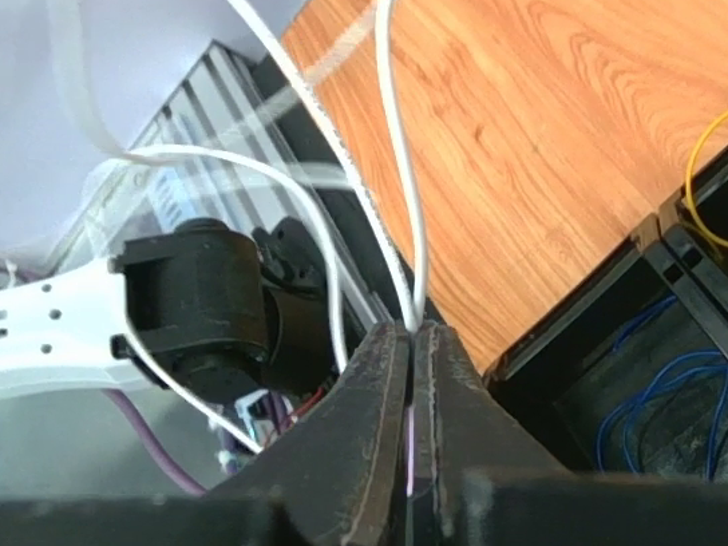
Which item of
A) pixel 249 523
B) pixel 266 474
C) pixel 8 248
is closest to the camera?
pixel 249 523

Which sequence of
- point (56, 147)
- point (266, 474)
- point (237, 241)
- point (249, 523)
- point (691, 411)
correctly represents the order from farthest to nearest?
point (56, 147)
point (237, 241)
point (691, 411)
point (266, 474)
point (249, 523)

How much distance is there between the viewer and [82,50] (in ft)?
2.234

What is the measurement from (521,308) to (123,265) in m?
0.216

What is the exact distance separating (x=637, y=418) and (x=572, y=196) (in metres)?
0.128

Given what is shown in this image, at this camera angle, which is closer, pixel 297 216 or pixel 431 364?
pixel 431 364

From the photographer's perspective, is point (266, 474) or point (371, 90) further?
point (371, 90)

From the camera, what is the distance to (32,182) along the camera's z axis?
2.528ft

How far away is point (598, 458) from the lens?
1.386ft

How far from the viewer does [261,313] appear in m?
0.468

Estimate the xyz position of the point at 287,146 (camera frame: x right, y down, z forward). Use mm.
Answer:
(-57, -95, 651)

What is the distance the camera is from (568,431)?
1.442ft

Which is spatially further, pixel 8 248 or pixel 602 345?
pixel 8 248

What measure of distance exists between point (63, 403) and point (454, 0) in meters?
0.480

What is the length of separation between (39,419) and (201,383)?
1.268ft

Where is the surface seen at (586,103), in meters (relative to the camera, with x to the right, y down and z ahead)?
(0.127, -0.096, 0.480)

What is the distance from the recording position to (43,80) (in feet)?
2.294

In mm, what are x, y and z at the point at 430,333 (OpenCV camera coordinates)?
(11, 10, 138)

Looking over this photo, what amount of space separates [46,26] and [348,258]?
30.6 centimetres

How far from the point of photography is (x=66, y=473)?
0.743 m

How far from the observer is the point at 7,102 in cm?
70.1

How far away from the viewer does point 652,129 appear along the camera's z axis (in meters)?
0.449

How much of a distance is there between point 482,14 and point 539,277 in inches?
7.25
